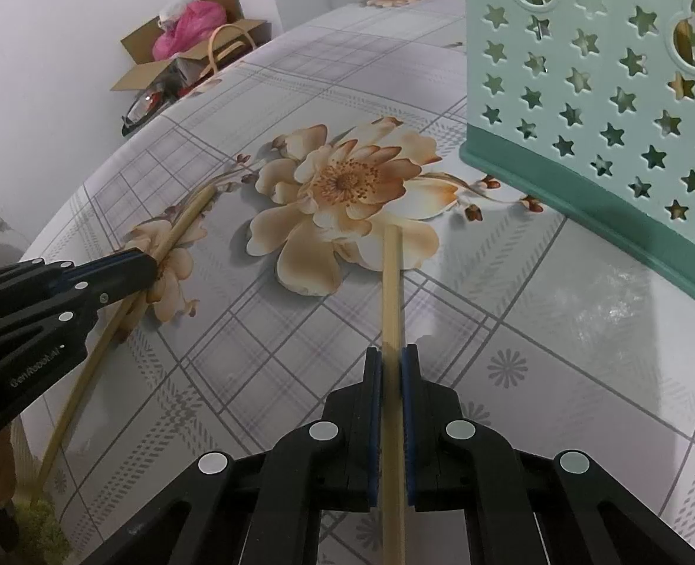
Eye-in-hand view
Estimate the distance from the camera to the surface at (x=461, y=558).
9.0 centimetres

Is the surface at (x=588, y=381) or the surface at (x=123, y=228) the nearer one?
The surface at (x=588, y=381)

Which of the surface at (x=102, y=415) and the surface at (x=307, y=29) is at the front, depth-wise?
The surface at (x=102, y=415)

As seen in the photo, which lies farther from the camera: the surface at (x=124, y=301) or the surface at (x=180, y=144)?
The surface at (x=180, y=144)

